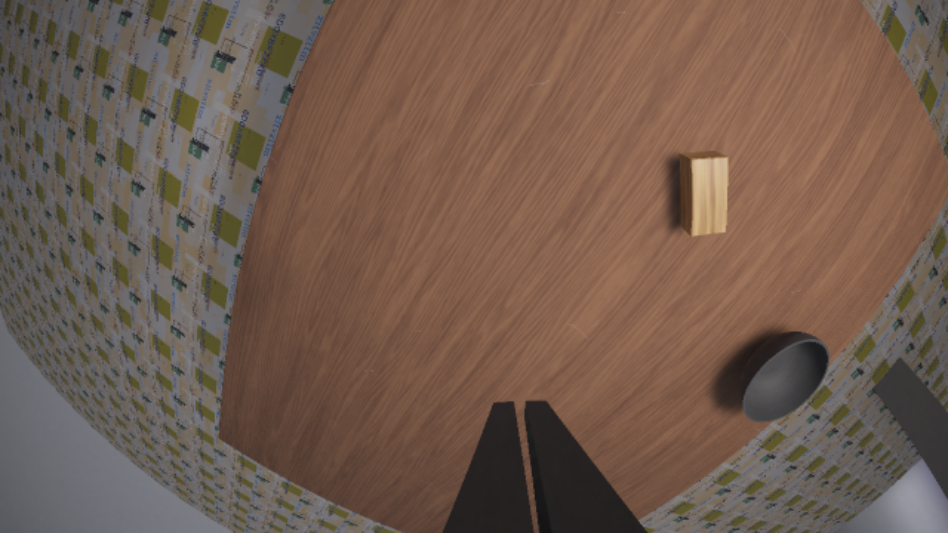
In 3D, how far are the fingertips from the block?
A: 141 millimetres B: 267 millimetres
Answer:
B
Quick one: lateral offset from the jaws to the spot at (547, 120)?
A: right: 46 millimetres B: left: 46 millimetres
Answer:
A
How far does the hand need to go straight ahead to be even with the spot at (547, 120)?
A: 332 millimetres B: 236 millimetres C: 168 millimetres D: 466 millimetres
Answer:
B
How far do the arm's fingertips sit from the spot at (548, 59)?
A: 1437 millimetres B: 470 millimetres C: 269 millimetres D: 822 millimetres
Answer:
C
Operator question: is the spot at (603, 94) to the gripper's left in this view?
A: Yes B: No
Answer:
B
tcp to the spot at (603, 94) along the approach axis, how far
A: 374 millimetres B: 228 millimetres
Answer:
B
